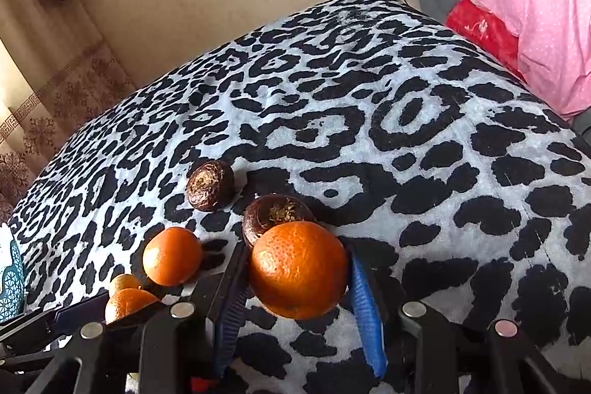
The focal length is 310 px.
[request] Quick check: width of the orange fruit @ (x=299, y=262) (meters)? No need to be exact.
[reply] 0.04m
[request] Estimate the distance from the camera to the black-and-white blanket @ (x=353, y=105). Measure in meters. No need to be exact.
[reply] 0.25m
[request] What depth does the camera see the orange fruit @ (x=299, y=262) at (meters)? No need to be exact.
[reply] 0.10m
